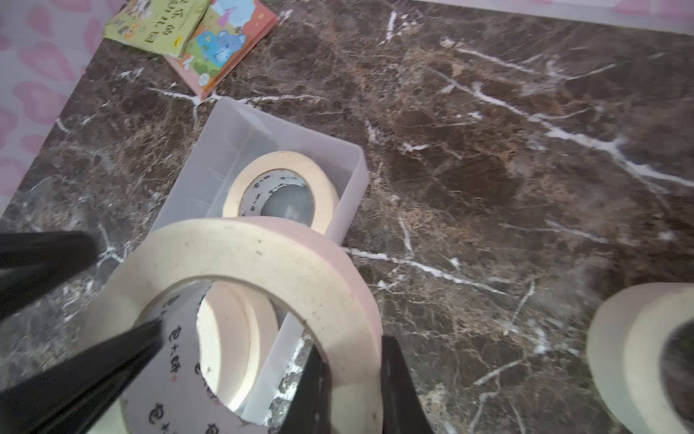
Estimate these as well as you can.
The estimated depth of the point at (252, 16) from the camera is 335 millimetres.
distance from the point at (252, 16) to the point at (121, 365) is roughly 403 millimetres
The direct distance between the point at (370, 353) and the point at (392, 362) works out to 11 millimetres.
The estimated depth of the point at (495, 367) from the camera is 206 millimetres.
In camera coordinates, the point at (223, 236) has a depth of 81 millimetres.
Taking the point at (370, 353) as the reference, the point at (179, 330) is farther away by 28 millimetres.
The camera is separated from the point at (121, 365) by 73 millimetres.
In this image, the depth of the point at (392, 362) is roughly 81 millimetres.
